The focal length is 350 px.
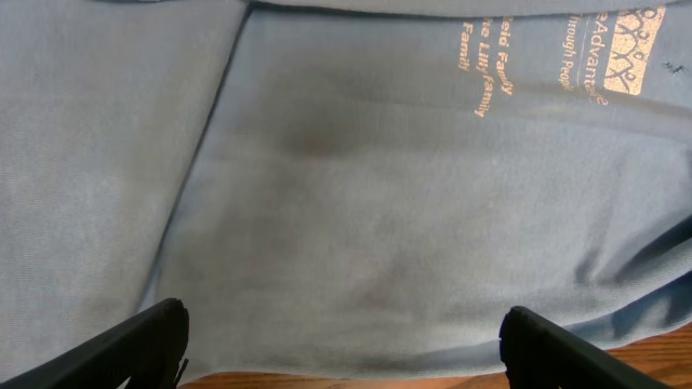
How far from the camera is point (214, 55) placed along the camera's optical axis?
0.15 m

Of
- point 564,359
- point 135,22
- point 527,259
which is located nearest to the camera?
point 564,359

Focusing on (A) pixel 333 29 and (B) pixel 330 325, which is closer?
(A) pixel 333 29

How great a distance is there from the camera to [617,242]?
0.17 metres

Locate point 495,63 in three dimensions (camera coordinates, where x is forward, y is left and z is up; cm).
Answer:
(15.2, -6.5, 5.8)

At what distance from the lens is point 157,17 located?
0.15m

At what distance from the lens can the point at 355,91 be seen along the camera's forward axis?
0.504 ft

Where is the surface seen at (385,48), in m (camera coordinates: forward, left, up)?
(0.150, -0.016, 0.063)

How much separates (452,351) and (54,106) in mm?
219

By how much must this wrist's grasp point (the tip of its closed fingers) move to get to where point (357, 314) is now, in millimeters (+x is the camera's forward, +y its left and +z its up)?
(78, -6, -25)

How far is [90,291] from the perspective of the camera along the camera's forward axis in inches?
6.42

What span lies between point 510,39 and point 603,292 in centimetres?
13.1

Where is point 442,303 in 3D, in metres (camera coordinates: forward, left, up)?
(0.173, -0.047, -0.053)

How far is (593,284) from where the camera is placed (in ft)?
0.57

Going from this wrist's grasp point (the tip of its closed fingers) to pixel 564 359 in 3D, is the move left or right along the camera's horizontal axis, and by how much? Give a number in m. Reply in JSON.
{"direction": "right", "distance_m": 0.044}

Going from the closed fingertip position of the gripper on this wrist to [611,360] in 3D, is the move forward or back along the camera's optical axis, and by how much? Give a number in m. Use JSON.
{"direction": "back", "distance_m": 0.030}

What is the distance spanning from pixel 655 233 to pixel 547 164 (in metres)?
0.07

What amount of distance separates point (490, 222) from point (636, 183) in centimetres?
7.1

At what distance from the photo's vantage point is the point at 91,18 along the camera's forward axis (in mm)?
146

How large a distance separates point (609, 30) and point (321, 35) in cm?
12.4

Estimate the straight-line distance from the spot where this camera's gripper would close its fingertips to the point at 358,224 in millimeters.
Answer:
73

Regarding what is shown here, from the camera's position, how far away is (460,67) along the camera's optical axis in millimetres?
152

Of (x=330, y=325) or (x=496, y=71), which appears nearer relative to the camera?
(x=496, y=71)

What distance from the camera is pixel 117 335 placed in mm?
70

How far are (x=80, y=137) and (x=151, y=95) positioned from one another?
0.125 feet

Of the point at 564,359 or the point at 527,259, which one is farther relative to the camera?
the point at 527,259

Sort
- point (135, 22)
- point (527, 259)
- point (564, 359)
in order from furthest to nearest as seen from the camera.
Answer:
point (527, 259), point (135, 22), point (564, 359)
